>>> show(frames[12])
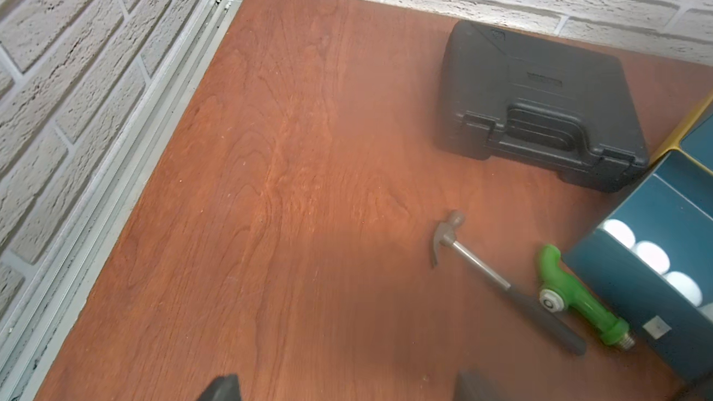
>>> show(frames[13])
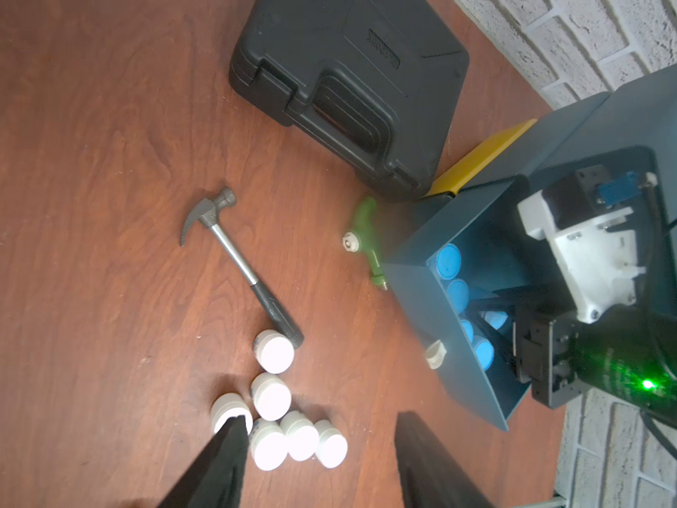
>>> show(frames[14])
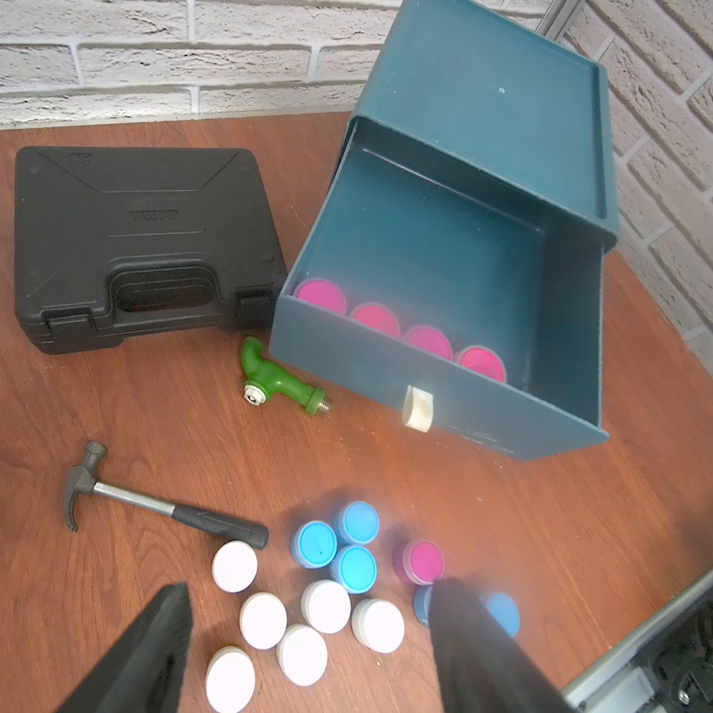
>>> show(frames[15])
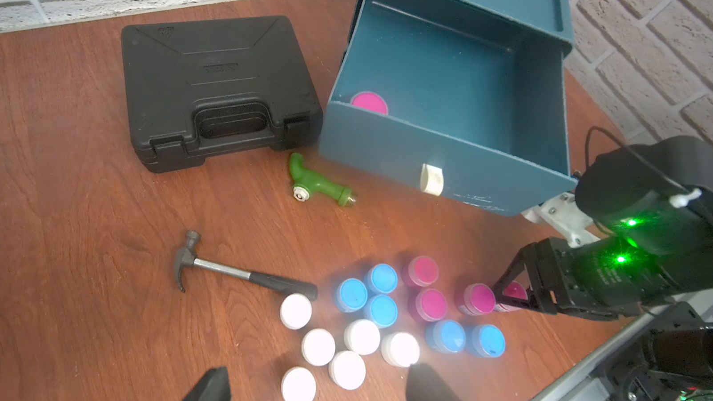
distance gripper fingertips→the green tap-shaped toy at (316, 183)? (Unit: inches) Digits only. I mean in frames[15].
12.4

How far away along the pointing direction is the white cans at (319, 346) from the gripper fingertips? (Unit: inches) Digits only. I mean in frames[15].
6.1

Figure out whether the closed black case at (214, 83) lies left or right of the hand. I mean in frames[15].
left

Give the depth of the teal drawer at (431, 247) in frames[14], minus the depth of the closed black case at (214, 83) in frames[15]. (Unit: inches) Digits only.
-2.7

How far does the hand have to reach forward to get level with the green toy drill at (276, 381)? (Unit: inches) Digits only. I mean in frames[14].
10.9

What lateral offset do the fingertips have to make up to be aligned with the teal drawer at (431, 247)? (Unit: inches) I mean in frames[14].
3.6 right

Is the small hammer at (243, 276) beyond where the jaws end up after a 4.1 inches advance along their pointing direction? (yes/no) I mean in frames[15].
Yes

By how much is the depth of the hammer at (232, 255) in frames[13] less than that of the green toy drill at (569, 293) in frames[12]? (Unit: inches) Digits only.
3.4

